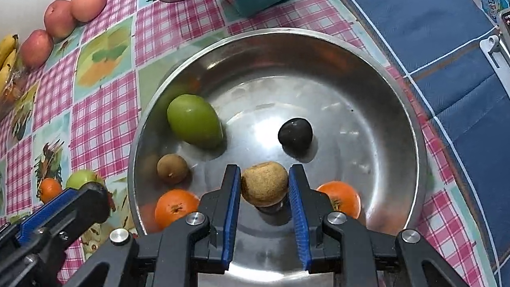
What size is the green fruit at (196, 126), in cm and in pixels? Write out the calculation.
True size ≈ 5.1 cm
Opposite edges: (180, 95), (207, 148)
Apparent size = √((207 - 180)² + (148 - 95)²) = 59 px
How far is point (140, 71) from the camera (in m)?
0.274
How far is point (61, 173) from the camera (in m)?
0.239
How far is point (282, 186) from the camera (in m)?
0.124
